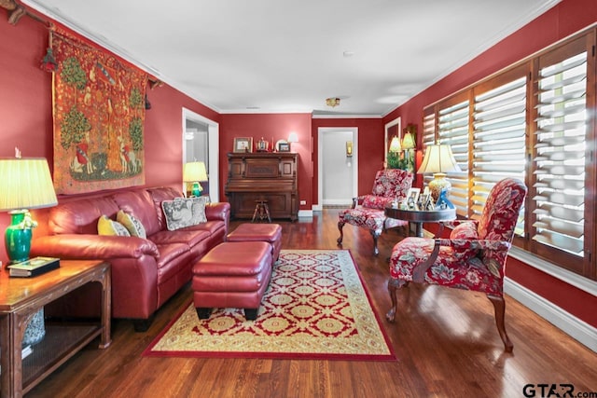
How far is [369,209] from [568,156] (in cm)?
260

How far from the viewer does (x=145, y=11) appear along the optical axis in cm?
272

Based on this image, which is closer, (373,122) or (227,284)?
(227,284)

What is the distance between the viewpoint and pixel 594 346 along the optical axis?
208cm

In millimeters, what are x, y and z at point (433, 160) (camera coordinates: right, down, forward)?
(1368, -388, 3416)

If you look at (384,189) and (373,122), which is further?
(373,122)

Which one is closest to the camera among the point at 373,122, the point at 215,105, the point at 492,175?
the point at 492,175

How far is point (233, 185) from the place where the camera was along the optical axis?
692 cm

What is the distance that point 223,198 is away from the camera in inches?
292

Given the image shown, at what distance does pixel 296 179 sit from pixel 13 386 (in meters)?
5.82

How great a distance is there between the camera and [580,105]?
7.33 feet

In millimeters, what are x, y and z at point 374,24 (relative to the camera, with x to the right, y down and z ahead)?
(674, -1547, 2984)

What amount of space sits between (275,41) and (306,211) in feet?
15.4

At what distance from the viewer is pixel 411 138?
5590 millimetres

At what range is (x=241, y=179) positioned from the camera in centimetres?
703

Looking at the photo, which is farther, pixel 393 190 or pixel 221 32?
pixel 393 190

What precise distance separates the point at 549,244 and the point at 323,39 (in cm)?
265

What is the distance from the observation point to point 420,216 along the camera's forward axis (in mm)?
3195

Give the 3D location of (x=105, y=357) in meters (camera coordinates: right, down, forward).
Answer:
(-1.17, 0.96, 2.04)

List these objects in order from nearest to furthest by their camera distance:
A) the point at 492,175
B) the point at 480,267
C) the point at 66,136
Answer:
the point at 480,267 < the point at 66,136 < the point at 492,175

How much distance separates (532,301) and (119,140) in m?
4.03

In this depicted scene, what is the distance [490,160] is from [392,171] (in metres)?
1.82

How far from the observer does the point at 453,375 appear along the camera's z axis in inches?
72.6
